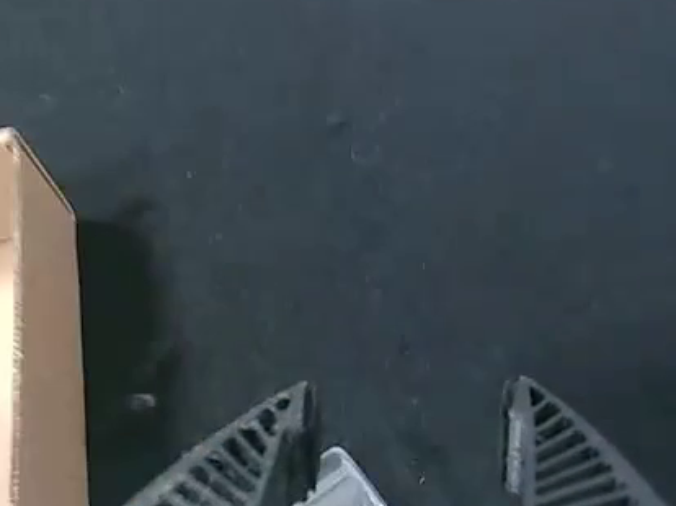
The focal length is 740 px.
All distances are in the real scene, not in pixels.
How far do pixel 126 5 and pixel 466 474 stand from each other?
26.6 cm

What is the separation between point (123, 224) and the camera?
292 millimetres

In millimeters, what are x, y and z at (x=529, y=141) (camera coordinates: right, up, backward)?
(73, 42, -280)

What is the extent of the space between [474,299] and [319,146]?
0.091m

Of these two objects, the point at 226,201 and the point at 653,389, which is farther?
the point at 226,201

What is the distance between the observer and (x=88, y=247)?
289 millimetres

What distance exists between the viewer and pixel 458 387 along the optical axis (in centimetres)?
23.5

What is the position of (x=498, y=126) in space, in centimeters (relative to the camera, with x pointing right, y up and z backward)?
(6.2, 4.9, -28.6)

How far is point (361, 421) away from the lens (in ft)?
0.769

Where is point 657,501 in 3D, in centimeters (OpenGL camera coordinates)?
(4.2, -3.2, -9.4)

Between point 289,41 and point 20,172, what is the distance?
12.9 cm

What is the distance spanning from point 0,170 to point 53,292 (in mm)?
52

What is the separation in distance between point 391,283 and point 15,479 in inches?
5.11

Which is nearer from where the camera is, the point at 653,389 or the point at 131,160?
the point at 653,389

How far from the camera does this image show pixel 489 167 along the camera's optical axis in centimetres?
27.7

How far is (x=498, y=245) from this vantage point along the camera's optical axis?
259 millimetres

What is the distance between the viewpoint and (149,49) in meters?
0.340

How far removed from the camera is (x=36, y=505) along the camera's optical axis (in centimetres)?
20.3

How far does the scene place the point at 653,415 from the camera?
0.219 meters

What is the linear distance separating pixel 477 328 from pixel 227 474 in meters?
0.151
